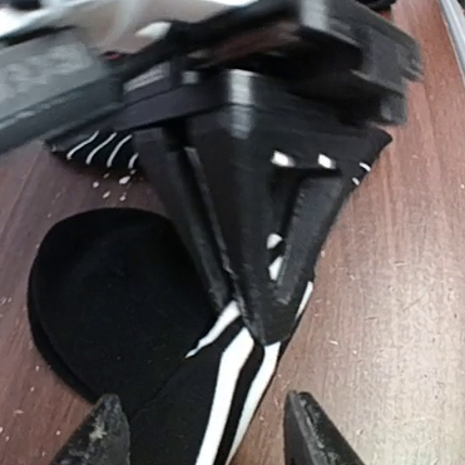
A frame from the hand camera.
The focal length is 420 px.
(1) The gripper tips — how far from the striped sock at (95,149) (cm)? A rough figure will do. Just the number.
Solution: 16
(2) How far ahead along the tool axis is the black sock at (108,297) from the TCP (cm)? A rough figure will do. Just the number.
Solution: 7
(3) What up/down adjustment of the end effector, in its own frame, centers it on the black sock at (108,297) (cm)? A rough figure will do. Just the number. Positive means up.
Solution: -2
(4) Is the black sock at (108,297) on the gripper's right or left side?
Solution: left
